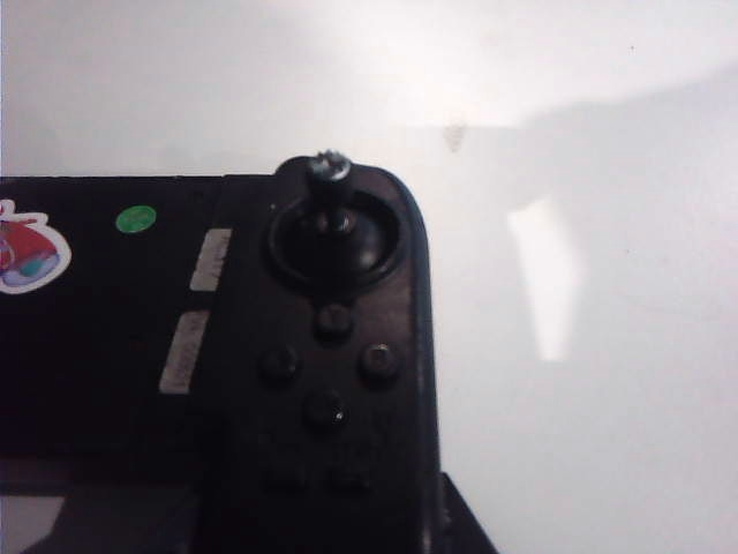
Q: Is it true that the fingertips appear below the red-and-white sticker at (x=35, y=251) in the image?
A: yes
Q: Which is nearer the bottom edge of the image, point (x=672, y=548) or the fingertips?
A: point (x=672, y=548)
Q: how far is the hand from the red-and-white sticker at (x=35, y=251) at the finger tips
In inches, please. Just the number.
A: 3.5
